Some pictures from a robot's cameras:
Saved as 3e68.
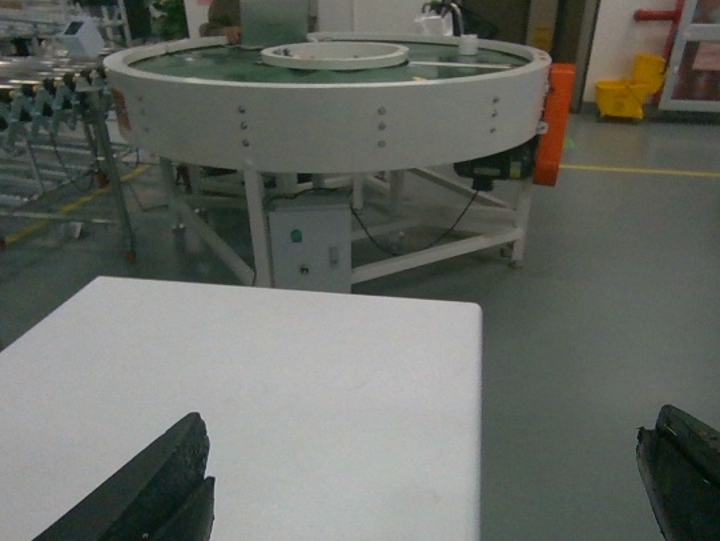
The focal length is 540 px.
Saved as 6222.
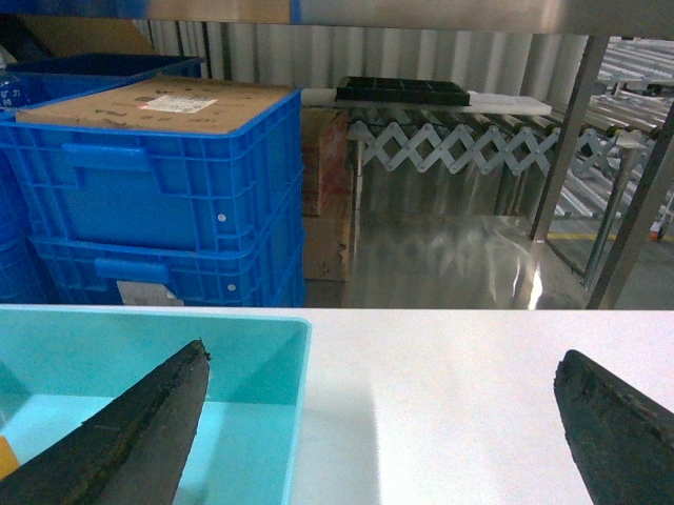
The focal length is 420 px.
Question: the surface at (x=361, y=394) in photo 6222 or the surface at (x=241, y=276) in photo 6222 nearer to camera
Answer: The surface at (x=361, y=394) in photo 6222.

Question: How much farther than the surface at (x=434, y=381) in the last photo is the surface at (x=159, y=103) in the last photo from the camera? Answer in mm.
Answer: 228 millimeters.

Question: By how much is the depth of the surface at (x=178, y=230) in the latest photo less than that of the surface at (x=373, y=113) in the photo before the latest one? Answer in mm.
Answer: 949 millimeters.

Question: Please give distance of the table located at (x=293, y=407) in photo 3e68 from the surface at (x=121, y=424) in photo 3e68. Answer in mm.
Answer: 149 millimeters.

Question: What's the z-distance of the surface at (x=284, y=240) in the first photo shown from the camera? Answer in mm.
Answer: 1703 millimeters.

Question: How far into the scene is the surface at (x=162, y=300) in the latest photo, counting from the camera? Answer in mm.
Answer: 618 millimeters.

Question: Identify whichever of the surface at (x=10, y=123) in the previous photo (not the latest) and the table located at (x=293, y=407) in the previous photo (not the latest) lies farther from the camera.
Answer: The surface at (x=10, y=123) in the previous photo (not the latest).

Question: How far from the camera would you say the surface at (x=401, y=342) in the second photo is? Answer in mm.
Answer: 503 millimeters.

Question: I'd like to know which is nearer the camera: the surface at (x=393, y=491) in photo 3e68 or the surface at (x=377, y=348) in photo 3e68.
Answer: The surface at (x=393, y=491) in photo 3e68.

